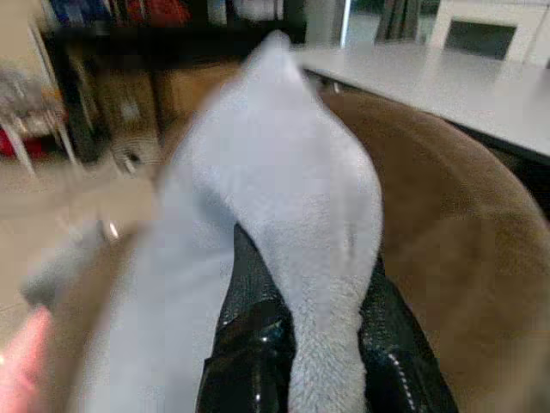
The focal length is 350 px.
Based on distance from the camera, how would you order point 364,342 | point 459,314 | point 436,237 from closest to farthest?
point 364,342 → point 459,314 → point 436,237

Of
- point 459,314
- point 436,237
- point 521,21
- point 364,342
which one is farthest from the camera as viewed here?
point 521,21

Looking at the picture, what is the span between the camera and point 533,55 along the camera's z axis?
103.4 centimetres

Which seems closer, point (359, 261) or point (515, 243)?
point (359, 261)

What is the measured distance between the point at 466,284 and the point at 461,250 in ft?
0.17

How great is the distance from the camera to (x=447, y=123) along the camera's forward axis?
611 millimetres

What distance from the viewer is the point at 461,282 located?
402 mm

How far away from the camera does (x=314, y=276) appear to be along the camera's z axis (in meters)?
0.06

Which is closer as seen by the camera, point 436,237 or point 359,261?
point 359,261

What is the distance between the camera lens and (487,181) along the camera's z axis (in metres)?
0.48

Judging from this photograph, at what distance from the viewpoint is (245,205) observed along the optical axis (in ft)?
0.25

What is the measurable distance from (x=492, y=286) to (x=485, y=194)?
0.14 meters

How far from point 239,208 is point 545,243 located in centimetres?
46.6

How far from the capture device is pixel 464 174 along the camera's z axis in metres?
0.50

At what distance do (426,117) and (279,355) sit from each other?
651mm

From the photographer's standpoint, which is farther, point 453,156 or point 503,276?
point 453,156

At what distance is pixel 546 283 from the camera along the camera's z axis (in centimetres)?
36.7

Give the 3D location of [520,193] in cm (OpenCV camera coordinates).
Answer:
(33.3, -1.4, 46.7)

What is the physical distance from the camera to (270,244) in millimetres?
66

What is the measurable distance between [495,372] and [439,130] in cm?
39.1

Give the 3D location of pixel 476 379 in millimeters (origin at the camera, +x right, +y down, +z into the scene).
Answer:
(186, 163, 319)

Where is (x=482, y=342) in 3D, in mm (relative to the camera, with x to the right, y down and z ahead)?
(205, 138, 340)
